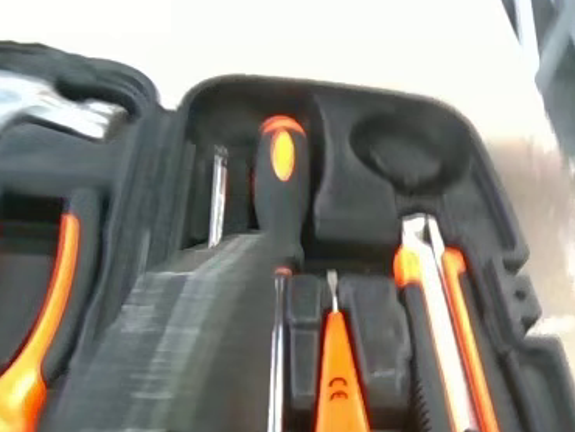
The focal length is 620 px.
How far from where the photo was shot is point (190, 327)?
66mm

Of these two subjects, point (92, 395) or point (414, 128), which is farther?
point (414, 128)

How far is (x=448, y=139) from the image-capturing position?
29.0 cm

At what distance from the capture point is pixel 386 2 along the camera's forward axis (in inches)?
16.31

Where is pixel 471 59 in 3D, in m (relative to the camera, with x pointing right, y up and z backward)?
(0.116, 0.099, -0.378)

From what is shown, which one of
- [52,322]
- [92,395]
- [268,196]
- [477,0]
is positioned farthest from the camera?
[477,0]

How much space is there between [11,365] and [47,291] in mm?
26

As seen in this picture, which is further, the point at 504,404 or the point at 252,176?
the point at 252,176

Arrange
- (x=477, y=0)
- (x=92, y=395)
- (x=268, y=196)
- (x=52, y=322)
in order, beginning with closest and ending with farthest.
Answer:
(x=92, y=395) → (x=52, y=322) → (x=268, y=196) → (x=477, y=0)

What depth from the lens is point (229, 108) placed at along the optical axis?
286 mm

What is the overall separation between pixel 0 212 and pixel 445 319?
6.48 inches

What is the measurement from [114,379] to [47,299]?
15.5 centimetres

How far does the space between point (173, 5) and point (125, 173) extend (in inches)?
6.91

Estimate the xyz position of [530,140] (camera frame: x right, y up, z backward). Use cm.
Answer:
(13.4, 4.2, -32.7)

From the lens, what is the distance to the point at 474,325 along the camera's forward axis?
221mm

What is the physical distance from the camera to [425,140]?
29.4 cm

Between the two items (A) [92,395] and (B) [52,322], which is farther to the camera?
(B) [52,322]

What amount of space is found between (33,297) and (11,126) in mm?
83

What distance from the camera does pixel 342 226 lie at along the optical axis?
0.245 metres

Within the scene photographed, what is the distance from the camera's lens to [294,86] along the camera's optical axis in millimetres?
290

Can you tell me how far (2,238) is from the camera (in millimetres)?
229

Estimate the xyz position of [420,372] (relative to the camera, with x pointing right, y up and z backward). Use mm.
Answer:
(45, -53, -205)

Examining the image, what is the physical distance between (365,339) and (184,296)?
5.79 inches
